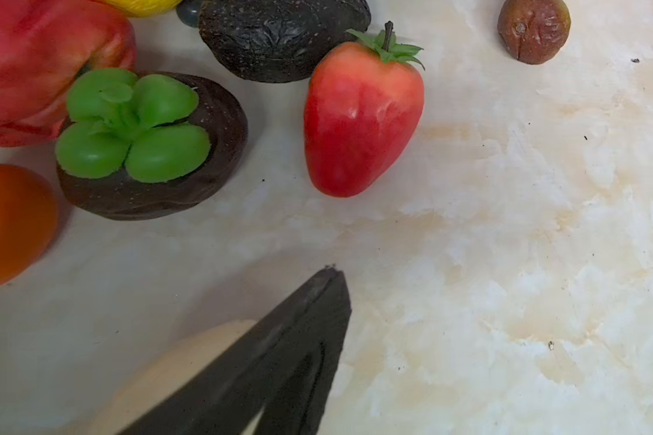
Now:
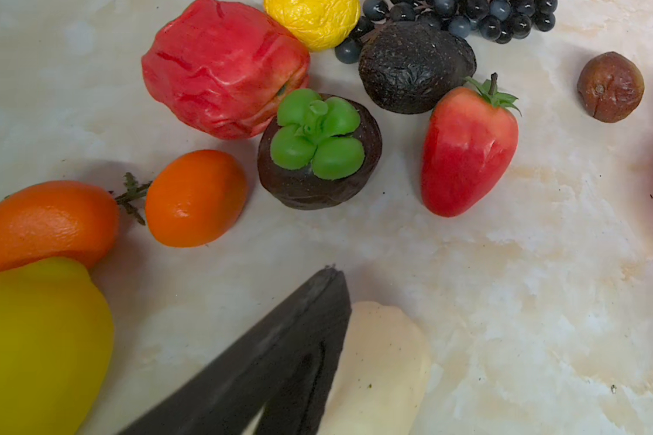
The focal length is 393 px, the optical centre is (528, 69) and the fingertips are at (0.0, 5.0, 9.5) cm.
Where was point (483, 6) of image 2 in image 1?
out of view
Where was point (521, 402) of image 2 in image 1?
[448, 382]
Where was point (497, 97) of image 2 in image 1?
[394, 50]
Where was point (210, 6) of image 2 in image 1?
out of view
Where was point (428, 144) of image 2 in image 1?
[309, 117]
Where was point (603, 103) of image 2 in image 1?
[526, 43]
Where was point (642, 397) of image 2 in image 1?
[581, 347]
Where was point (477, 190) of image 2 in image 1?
[377, 162]
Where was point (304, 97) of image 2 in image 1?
[101, 80]
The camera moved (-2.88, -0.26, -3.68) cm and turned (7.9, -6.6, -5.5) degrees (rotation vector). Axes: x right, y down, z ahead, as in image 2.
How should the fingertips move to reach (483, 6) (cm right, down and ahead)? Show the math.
Same point in image 1: out of view, so can't triangulate
Depth: about 29.4 cm
Right of the camera: about -3.4 cm
Down from the camera: about -4.4 cm
From the fingertips = (right, down, depth) - fingertips = (-3.4, -4.4, 29.4) - (0.0, 5.0, 9.5) = (-3.4, -9.4, 19.9) cm
Is that point where the fingertips would close? no
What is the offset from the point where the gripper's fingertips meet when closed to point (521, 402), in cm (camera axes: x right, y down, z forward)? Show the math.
Same point in image 1: (448, 382)
Lens distortion: small
Without the rotation = (448, 382) rotated by (-7.9, 6.6, 5.5) degrees = (452, 465)
Shift in x = 452 - 521 = -69 px
Pixels from centre = 452 - 528 = -76 px
Depth = (focal length * move right - pixels from centre * move ahead) / shift = (393 * (-2.88) - (-76) * (-3.68)) / (-69) = (-1131.84 - 279.68) / (-69) = -1411.52 / (-69) = 20.5 cm
Right of the camera: about -0.4 cm
Down from the camera: about 16.3 cm
From the fingertips = (right, down, depth) - fingertips = (-0.4, 16.3, 20.5) - (0.0, 5.0, 9.5) = (-0.4, 11.3, 11.0) cm
Is that point where the fingertips would close? no
